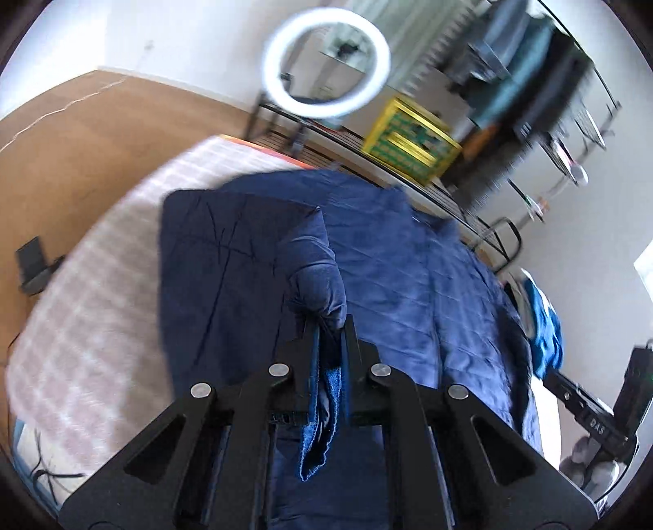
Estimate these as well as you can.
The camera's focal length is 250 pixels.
Operator: Looking at this photo, what's the depth of the jacket at [408, 285], in cm? Leave out the unit.
Robot: 37.5
Operator: Distance of point [313, 54] from the lens, in cm? Leave out the unit.
Robot: 84.1
Operator: Estimate the camera's range to point [471, 92]. (in cm) Leave out the unit.
Robot: 64.3
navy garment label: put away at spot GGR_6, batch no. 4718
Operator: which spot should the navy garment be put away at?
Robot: spot GGR_6
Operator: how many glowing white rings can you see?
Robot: just one
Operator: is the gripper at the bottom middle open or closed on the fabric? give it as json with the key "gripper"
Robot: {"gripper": "closed"}
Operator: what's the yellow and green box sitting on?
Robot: it's sitting on the shelf of the black clothes rack.
